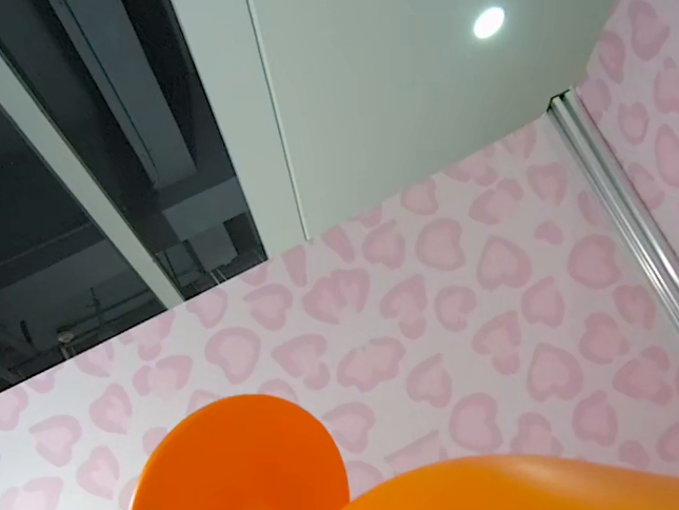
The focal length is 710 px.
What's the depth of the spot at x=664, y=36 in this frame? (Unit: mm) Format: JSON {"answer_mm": 790}
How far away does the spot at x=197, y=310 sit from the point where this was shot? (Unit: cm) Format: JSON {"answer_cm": 94}
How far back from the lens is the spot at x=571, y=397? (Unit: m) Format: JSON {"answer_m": 0.86}
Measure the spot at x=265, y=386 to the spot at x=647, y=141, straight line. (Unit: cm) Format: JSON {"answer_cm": 55}
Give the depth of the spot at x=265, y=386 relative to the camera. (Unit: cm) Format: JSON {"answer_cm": 90}
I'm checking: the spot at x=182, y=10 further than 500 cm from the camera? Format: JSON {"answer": false}
